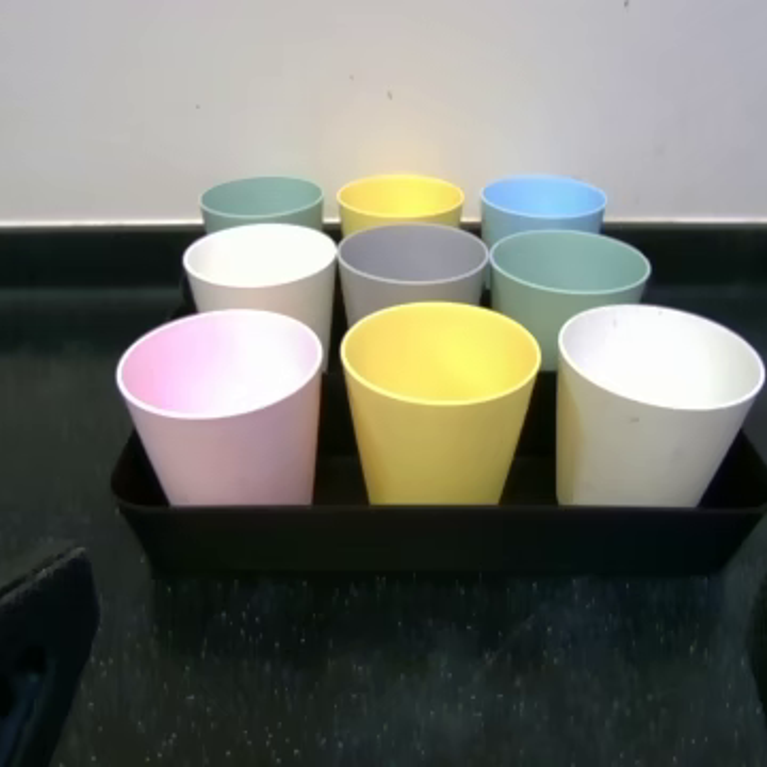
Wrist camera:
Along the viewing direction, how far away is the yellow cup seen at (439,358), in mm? around 299 millimeters
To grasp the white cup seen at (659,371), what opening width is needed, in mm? around 65 millimeters
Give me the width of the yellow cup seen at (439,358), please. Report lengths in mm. around 64 millimeters
